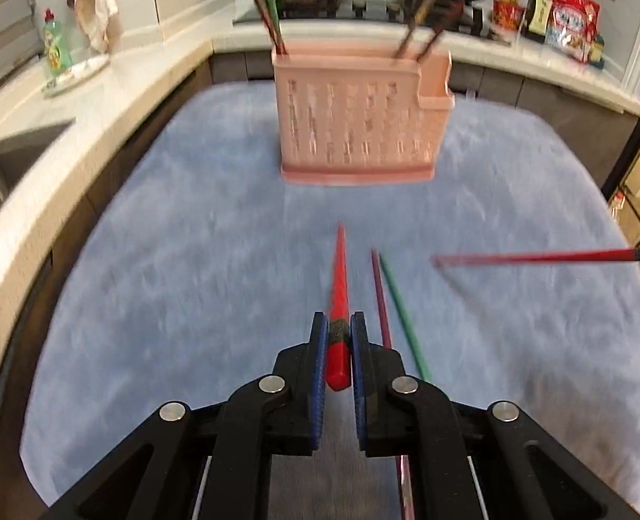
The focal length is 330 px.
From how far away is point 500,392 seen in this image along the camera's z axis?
22.2 cm

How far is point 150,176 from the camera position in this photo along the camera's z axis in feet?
1.232

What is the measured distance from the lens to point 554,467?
44 mm

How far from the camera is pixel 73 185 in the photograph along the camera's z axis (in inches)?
12.45

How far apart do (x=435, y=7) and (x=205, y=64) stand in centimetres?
69.7

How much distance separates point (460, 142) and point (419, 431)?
454 millimetres

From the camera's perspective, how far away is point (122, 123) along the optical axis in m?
0.393

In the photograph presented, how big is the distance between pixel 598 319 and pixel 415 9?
949 mm

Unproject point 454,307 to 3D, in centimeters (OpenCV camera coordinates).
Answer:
(11.8, 4.4, 26.9)

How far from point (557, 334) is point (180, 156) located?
0.491 m

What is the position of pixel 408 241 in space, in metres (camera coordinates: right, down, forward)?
(0.087, -0.018, 0.313)

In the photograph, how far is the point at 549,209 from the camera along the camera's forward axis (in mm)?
341

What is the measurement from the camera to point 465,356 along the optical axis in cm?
24.3

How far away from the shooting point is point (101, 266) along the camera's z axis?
0.292 metres

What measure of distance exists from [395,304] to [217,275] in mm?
160

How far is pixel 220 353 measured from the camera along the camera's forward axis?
0.245 metres

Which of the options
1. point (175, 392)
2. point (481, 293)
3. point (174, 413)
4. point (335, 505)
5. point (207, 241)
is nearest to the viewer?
point (174, 413)

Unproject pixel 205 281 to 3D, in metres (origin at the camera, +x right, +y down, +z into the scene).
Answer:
(-0.105, 0.021, 0.285)

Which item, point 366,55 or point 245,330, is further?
point 366,55

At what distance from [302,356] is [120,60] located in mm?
858

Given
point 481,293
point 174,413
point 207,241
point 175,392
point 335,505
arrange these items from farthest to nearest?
point 207,241 > point 481,293 > point 175,392 > point 335,505 > point 174,413

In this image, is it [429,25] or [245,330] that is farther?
[429,25]
